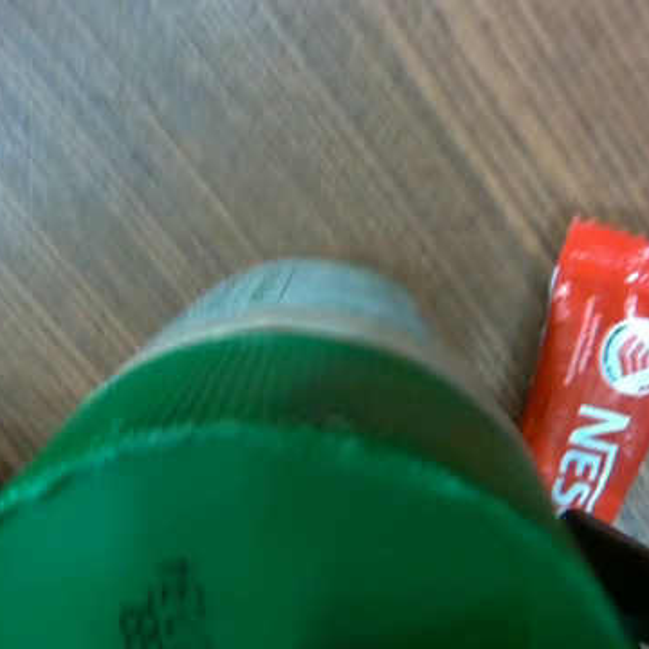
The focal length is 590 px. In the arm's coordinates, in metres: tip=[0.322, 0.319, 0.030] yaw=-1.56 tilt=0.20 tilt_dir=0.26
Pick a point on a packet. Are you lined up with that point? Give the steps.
Packet: at (642, 300)
Spot straight below the gripper: (296, 429)
Gap right in the picture ~ 0.069 m
Gap up in the picture ~ 0.034 m
Picture right, in the arm's axes = (cos(yaw), sin(yaw)) = (cos(-1.56), sin(-1.56)) = (0.011, -1.000)
Picture up, in the arm's axes = (-sin(yaw), cos(yaw)) = (1.000, 0.011)
Move = gap right * picture right + gap up * picture up = 0.069 * (0.011, -1.000) + 0.034 * (1.000, 0.011) = (0.035, -0.069) m
Goal = tip + move = (0.322, 0.319) + (0.035, -0.069) = (0.357, 0.250) m
Distance to move = sqrt(0.035**2 + (-0.069)**2) = 0.077 m
Lined up (within 0.02 m)? 0.077 >= 0.02, so no
